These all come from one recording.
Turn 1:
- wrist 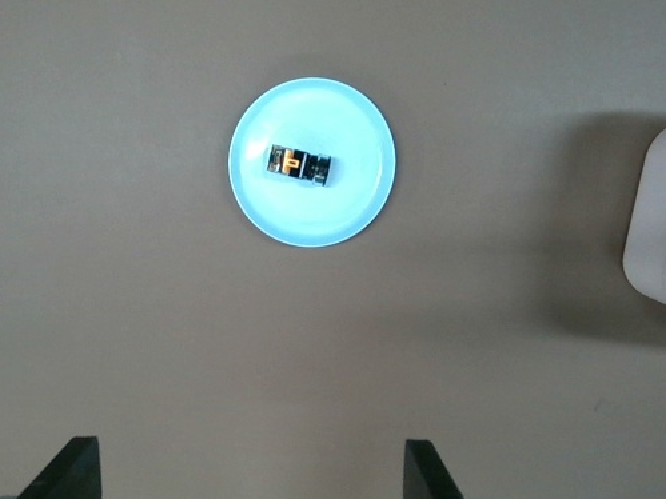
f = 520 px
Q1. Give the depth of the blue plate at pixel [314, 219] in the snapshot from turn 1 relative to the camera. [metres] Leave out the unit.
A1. 0.598

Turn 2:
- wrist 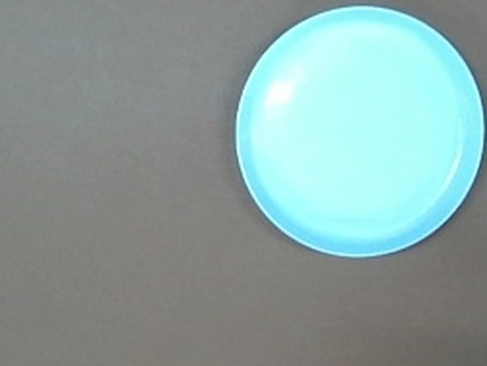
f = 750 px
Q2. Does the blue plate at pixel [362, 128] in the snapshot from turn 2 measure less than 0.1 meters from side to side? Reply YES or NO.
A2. NO

